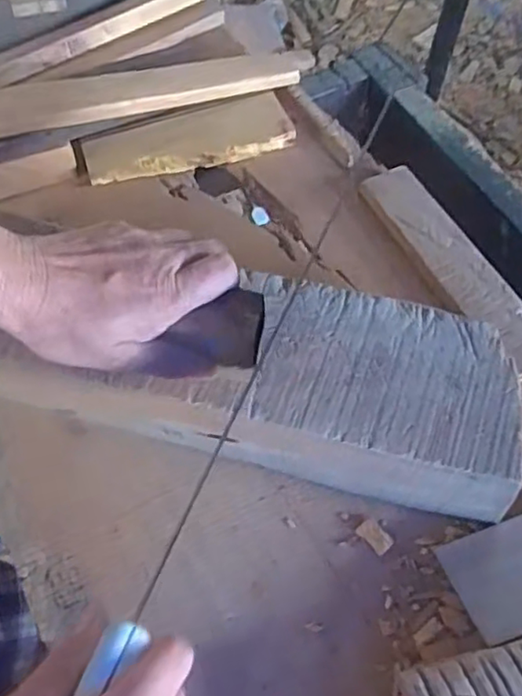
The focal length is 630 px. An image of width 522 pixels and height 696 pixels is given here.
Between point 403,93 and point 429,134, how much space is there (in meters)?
0.055

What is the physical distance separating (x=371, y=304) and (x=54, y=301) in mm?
198

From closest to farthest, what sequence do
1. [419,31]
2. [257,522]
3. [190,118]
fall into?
[257,522]
[190,118]
[419,31]

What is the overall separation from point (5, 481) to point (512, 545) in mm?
348

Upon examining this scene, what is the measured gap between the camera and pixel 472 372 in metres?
0.384

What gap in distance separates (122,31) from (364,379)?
463 mm

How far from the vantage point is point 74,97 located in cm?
55.6

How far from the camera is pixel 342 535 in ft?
1.359

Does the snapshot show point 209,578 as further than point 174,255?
Yes

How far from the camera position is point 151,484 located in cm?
42.5

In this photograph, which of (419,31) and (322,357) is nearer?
(322,357)

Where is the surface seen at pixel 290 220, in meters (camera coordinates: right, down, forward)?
(0.025, -0.107, 0.563)

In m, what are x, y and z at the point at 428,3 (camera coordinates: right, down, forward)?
(0.449, -0.919, 1.869)

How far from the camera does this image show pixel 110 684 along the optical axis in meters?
0.235

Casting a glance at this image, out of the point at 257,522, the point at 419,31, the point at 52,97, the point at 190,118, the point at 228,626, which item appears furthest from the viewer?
the point at 419,31

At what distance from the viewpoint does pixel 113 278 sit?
0.327 metres

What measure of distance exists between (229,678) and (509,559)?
7.56 inches

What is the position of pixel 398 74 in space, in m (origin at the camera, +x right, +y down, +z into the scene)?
(0.139, -0.274, 0.693)

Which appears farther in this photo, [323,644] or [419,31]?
[419,31]

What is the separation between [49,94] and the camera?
0.554 m

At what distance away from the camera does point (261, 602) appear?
389mm

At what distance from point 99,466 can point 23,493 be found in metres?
0.056

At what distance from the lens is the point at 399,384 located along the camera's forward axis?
380 millimetres
